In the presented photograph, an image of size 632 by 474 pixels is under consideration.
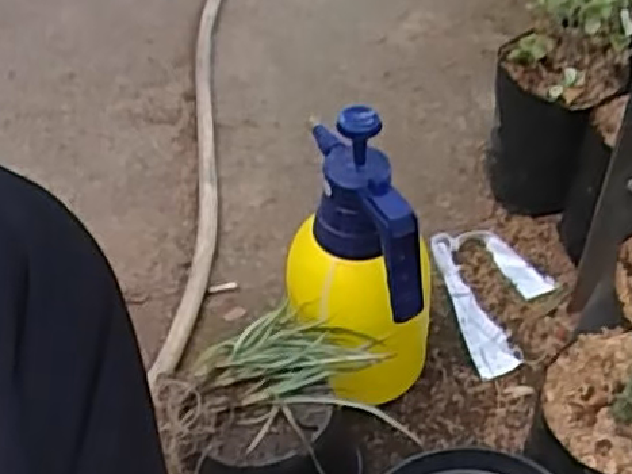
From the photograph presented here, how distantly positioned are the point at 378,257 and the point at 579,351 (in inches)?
7.26

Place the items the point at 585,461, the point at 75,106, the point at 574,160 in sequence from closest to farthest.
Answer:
1. the point at 585,461
2. the point at 574,160
3. the point at 75,106

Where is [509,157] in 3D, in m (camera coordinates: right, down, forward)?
(0.236, -0.096, 1.044)

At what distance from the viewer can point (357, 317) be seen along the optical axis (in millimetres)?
746

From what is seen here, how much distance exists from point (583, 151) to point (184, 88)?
0.58 m

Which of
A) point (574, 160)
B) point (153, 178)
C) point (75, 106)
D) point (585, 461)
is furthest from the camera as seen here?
point (75, 106)

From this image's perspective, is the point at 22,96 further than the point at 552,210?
Yes

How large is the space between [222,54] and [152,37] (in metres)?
0.10

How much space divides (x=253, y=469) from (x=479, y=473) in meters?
0.17

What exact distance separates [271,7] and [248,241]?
522 millimetres

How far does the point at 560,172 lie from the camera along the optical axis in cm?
97.8

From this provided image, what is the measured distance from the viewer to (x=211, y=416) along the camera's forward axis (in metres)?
0.69

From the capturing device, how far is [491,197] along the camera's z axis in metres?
1.07

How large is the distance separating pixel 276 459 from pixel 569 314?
1.269 feet

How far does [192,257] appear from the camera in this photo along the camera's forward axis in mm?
1014

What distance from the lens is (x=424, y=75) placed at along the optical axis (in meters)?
1.29

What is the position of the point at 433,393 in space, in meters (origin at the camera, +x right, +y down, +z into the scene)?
(0.120, 0.159, 0.864)

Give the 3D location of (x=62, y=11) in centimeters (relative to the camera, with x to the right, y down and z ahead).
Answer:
(-36.4, -32.5, 137.1)

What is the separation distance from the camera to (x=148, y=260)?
1.03 meters

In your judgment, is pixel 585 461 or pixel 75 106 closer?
pixel 585 461

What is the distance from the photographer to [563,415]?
0.64 metres

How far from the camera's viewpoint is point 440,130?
1.19 metres
